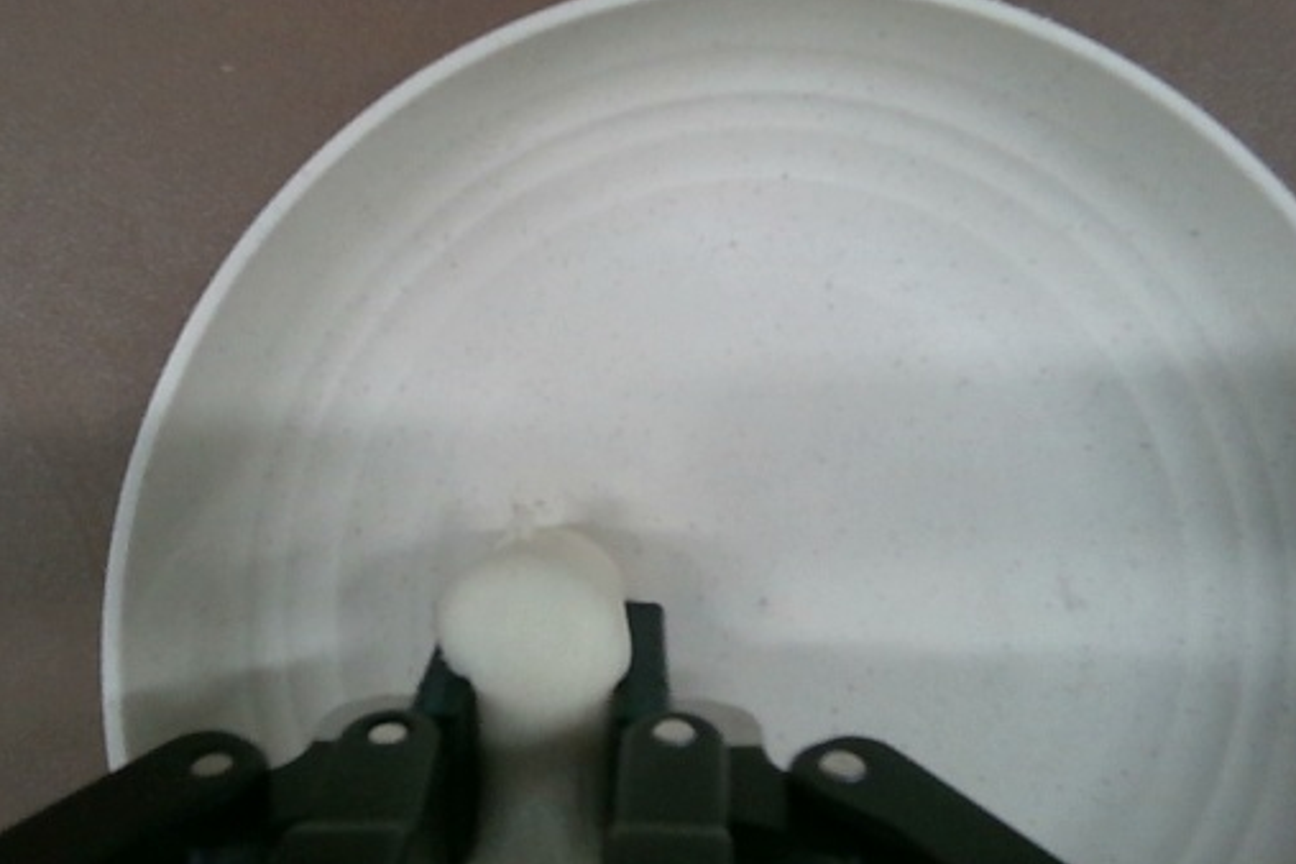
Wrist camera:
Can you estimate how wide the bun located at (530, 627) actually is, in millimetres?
23 millimetres

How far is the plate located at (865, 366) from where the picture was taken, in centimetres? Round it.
16 centimetres

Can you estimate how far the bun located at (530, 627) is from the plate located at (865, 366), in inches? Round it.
3 inches

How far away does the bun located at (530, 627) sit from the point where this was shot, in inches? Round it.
5 inches

